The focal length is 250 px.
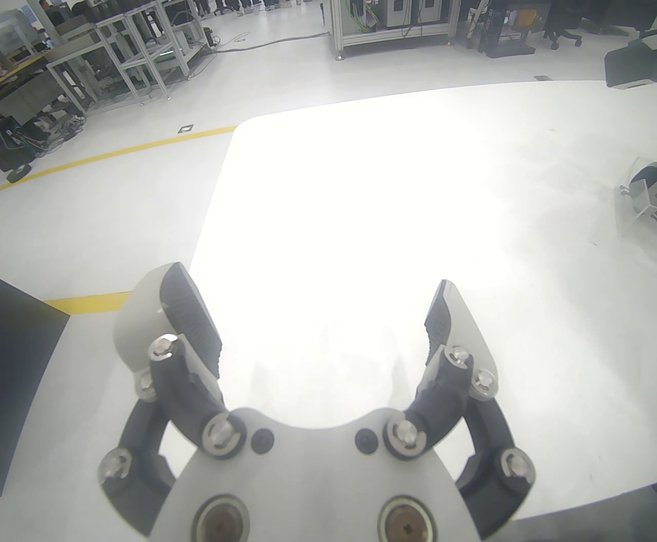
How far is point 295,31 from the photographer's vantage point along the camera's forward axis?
336.5cm

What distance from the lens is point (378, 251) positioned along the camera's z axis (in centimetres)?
26.2

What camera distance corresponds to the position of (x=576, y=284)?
21.0 centimetres

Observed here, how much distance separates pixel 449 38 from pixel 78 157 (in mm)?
3814

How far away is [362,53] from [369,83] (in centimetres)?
84.8

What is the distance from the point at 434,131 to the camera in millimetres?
376

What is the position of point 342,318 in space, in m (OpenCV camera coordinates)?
(0.021, 0.043, 0.224)

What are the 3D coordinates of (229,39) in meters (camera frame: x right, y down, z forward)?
(-1.431, -3.653, 3.660)

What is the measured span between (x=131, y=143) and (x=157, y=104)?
799 mm

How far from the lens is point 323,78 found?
7.408 ft

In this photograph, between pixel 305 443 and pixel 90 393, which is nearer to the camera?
pixel 305 443

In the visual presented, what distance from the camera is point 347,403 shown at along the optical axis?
0.604 ft

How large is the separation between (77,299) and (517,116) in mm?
1811

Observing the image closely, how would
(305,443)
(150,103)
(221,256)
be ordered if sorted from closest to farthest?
(305,443) → (221,256) → (150,103)

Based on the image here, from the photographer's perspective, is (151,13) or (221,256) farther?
(151,13)

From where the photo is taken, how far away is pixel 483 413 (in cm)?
7.3

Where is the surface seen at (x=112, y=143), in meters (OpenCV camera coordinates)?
(-1.912, -1.171, 2.147)

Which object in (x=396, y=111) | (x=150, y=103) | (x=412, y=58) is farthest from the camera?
(x=150, y=103)

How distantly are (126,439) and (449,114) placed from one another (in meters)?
0.530

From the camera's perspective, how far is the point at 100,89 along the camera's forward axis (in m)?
2.744

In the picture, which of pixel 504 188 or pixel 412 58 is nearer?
pixel 504 188

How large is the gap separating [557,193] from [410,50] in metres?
3.128

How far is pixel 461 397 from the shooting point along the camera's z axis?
0.071 m
